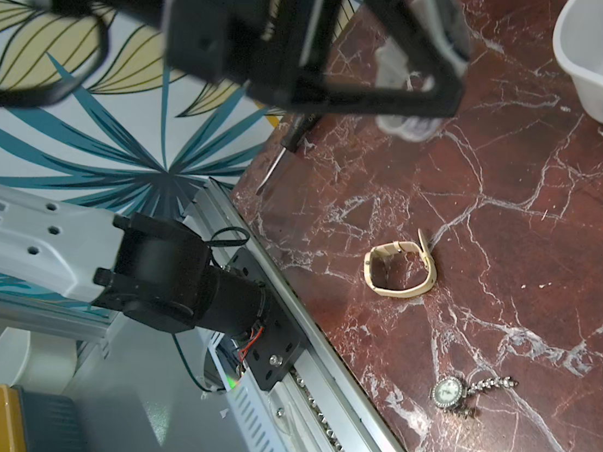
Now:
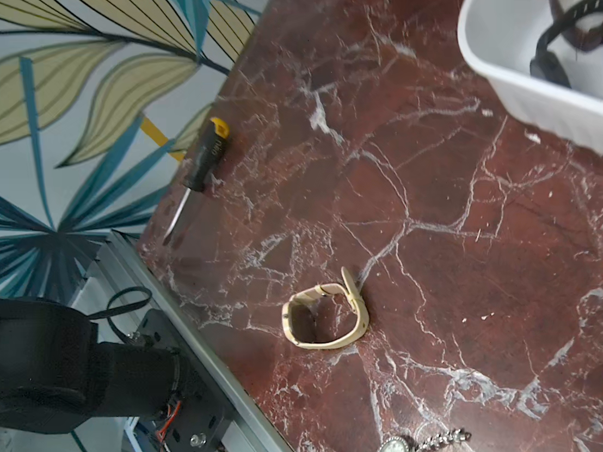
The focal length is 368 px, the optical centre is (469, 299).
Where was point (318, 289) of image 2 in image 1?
[396, 244]
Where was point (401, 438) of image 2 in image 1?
[456, 378]
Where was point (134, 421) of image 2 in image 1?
[217, 340]
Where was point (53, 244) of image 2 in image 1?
[163, 182]
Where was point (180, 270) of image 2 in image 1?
[268, 218]
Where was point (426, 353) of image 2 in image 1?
[486, 311]
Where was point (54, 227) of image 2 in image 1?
[166, 167]
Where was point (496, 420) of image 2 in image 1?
[542, 373]
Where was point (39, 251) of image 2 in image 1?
[152, 186]
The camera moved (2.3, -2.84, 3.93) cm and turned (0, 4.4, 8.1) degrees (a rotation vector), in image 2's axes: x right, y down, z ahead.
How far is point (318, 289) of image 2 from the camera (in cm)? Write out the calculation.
Same point in image 1: (396, 244)
Lens distortion: small
With the camera's turn undone = (396, 244) rotated by (0, -4.4, -8.1) degrees = (359, 256)
Shift in x = 359 - 318 = 41 px
Pixels from centre = 359 - 469 = -110 px
Depth = (focal length * move right - pixels from centre * move ahead) / shift = (368 * 2.3 - (-110) * 3.93) / 41 = (846.4 - (-432.3)) / 41 = 1278.7 / 41 = 31.2 cm
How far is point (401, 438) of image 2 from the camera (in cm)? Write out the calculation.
Same point in image 1: (456, 378)
Lens distortion: small, but non-square pixels can throw off triangulation
Depth by eye: about 26.4 cm
